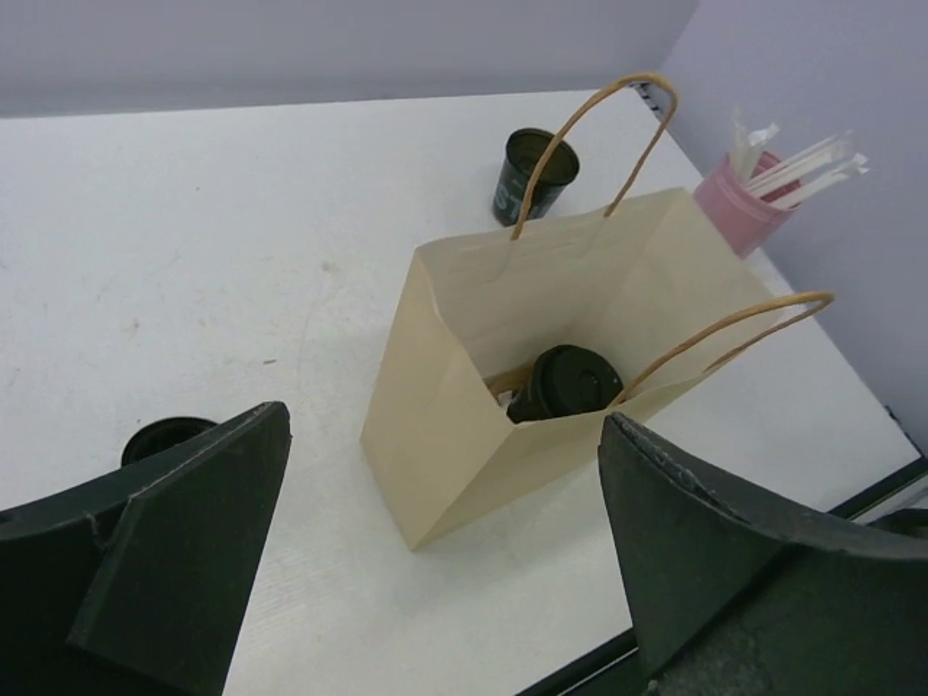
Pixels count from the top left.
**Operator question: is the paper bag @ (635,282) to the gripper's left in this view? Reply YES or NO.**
NO

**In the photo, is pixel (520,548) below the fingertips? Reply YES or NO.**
YES

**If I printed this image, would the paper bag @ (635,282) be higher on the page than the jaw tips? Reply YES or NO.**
YES

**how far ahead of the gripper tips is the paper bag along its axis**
about 9.7 inches

